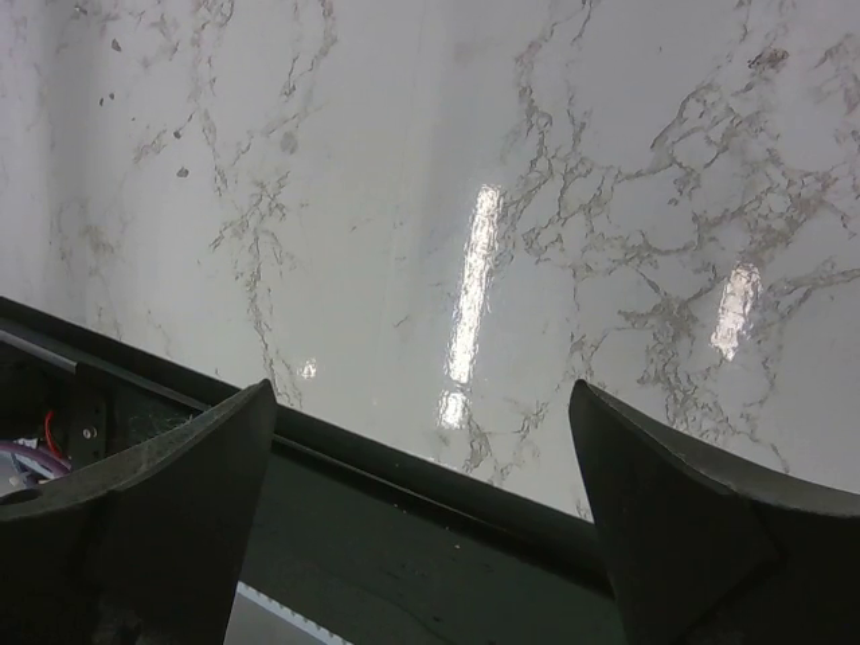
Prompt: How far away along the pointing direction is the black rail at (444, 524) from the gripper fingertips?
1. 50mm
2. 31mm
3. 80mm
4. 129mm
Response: 2

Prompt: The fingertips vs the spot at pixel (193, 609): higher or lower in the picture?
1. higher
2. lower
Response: 1

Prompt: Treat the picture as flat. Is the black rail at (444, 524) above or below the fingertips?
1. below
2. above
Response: 1

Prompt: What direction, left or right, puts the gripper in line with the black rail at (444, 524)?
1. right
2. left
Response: 1

